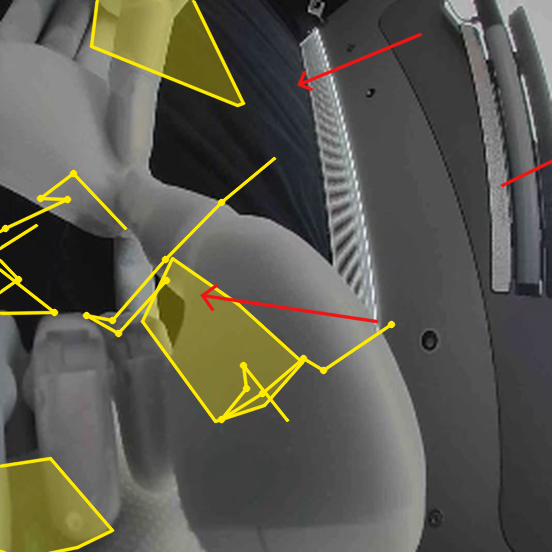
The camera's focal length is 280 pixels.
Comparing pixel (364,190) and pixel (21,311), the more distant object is pixel (364,190).
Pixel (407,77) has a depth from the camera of 5.4 feet.
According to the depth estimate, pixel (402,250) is 4.7 feet from the camera.
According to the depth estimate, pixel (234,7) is 5.1 feet from the camera.
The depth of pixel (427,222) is 4.6 feet.
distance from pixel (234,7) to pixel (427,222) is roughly 5.2 feet
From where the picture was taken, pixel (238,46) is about 4.6 feet away.
